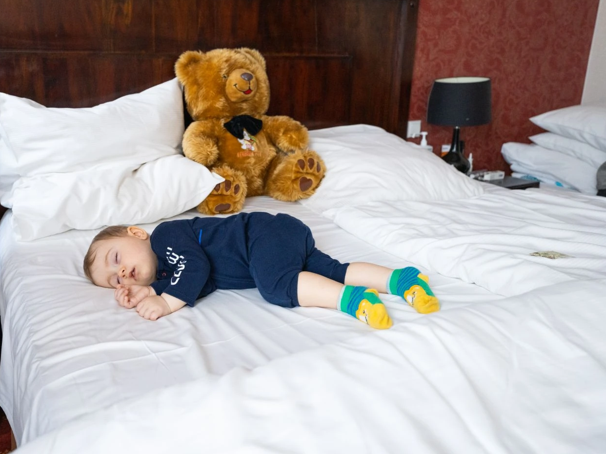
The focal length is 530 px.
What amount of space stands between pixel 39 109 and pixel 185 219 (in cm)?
61

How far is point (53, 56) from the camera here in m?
1.80

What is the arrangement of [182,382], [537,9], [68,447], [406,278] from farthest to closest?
[537,9]
[406,278]
[182,382]
[68,447]

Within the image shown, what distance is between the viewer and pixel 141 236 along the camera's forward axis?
1.44 meters

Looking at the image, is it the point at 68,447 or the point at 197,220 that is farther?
the point at 197,220

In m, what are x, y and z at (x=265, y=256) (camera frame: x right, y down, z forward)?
(-0.09, 0.07, 1.33)

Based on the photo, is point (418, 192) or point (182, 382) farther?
point (418, 192)

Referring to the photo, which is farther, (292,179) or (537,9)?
(537,9)

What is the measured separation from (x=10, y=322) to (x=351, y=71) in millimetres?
1824

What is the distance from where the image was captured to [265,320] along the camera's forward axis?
1201 millimetres

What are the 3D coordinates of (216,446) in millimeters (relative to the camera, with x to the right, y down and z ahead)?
(-115, 293, 710)

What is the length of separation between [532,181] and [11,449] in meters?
2.59

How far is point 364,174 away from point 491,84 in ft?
4.34

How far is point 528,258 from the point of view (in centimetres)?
141

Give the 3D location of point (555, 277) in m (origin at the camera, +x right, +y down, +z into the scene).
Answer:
(0.61, 0.12, 1.30)

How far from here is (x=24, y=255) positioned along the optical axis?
1507 mm

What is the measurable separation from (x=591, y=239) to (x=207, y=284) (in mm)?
1128

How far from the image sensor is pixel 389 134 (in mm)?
2414

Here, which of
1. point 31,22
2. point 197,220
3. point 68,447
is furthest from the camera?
point 31,22

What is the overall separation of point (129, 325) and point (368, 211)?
0.93 m

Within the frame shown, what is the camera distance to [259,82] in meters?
2.09

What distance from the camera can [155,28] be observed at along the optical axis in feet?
6.48

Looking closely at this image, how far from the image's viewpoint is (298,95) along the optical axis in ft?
7.82
